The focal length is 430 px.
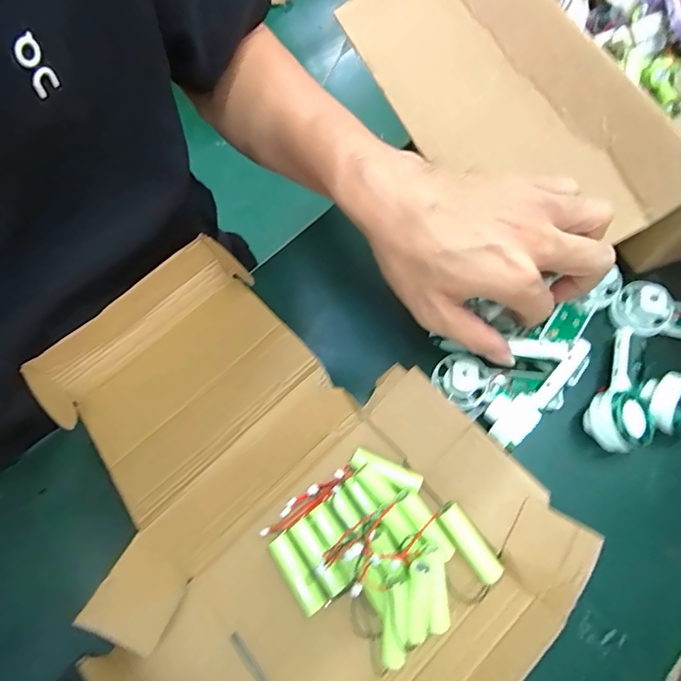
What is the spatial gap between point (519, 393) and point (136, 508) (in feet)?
0.889

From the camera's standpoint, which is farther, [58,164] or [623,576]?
[623,576]

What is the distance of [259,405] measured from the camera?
315mm

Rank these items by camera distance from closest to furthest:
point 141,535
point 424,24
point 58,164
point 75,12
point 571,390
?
point 75,12
point 58,164
point 141,535
point 571,390
point 424,24

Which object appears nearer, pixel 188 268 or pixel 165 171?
pixel 165 171

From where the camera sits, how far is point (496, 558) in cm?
27.4

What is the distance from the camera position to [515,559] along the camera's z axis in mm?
272

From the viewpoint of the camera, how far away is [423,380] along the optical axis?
312 millimetres

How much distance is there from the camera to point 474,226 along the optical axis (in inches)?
9.75

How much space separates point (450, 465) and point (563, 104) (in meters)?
0.272

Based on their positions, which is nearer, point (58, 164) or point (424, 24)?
point (58, 164)

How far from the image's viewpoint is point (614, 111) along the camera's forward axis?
292mm

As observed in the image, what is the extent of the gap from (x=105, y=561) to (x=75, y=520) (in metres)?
0.038

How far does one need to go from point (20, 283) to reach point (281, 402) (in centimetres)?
18.3

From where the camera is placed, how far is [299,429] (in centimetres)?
31.3

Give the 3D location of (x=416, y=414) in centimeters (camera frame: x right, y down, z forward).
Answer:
(5.5, 5.3, 31.0)

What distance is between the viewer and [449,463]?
0.298 m

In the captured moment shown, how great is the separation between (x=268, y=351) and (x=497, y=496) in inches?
7.45

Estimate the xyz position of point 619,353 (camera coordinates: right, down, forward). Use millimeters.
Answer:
(204, 10, 317)

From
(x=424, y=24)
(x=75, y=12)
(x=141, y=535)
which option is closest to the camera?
(x=75, y=12)

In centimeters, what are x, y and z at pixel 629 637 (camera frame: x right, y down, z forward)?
(17.7, 18.2, 26.6)

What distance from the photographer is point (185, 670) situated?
25.8 centimetres

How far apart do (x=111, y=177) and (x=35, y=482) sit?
0.738 feet
